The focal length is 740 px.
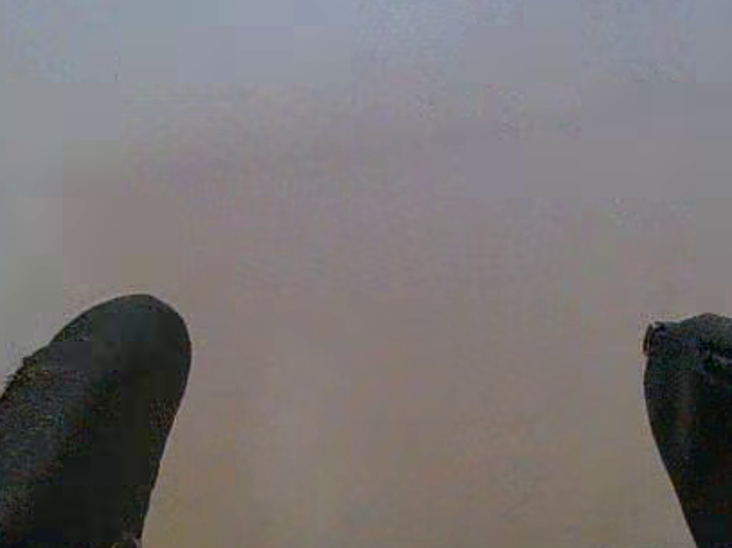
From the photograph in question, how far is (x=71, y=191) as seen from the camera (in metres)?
0.250

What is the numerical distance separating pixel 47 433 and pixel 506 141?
0.712 ft

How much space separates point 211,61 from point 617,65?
13.1cm

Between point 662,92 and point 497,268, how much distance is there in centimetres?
9.2

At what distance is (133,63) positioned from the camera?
0.728ft

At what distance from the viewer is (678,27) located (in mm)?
236

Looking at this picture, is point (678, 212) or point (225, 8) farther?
point (678, 212)

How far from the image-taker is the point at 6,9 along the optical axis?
0.206 meters

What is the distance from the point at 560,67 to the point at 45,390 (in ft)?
0.686

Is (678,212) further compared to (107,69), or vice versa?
(678,212)

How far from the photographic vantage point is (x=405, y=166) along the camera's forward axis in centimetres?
26.2

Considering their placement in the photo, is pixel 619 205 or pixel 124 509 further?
pixel 619 205

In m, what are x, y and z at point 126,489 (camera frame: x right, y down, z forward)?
(-0.025, 0.023, 0.077)

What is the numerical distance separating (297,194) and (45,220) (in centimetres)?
8.8

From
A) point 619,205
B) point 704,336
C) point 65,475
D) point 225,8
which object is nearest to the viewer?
point 65,475

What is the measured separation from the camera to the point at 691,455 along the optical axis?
0.089 metres

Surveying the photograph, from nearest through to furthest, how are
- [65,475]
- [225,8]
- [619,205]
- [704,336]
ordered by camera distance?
[65,475] < [704,336] < [225,8] < [619,205]

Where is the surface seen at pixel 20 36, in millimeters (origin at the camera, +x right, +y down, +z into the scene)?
(-99, -68, 212)

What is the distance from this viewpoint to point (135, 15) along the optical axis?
0.212 metres

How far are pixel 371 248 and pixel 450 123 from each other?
0.201 feet

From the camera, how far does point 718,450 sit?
8.3 centimetres

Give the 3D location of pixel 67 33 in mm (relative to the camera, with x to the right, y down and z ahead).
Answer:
(-86, -69, 213)

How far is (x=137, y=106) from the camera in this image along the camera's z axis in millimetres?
232
